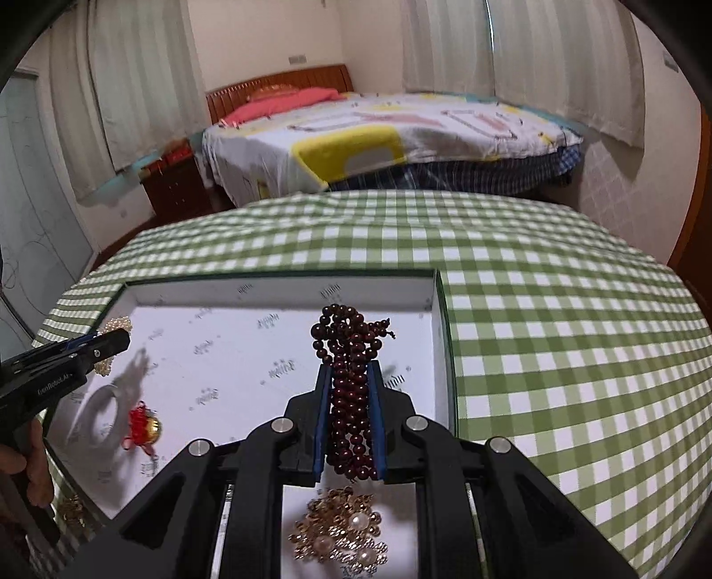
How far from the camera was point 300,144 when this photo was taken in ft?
1.312

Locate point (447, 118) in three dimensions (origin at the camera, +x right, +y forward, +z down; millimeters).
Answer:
(288, 609, -535)

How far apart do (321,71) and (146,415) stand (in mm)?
2825

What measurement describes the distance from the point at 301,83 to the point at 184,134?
3.711 feet

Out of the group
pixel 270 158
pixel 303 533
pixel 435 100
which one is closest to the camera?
pixel 303 533

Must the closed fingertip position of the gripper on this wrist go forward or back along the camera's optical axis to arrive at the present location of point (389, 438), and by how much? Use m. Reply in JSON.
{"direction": "back", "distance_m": 0.057}

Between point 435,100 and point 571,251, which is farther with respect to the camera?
point 435,100

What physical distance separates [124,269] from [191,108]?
6.772 feet

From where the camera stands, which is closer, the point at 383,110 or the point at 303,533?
the point at 303,533

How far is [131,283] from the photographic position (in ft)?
0.777

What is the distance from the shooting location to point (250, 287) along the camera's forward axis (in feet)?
0.684

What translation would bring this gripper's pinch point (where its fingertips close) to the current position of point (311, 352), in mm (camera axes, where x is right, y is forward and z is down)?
(-25, 52, -5)

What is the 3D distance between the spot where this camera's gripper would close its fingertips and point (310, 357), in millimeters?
55

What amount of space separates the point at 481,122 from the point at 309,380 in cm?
91.9

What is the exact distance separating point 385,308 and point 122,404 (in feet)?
0.781

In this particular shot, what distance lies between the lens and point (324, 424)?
79 millimetres

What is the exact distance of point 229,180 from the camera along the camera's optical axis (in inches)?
41.62

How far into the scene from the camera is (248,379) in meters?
0.172

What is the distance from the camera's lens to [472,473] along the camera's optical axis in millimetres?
60

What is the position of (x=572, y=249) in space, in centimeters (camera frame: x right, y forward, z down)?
(25.2, 22.3, -6.3)

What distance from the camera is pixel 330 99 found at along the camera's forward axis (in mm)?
1634

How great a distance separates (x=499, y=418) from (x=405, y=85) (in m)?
2.206

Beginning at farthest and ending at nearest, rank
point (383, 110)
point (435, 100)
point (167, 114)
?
point (167, 114), point (435, 100), point (383, 110)

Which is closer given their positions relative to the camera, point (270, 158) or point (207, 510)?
point (207, 510)

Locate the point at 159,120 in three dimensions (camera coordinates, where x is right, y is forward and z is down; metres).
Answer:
(-1.478, 1.386, -1.455)

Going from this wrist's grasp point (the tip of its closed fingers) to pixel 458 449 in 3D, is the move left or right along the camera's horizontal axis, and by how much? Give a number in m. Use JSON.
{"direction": "right", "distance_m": 0.029}

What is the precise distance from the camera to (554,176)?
0.835m
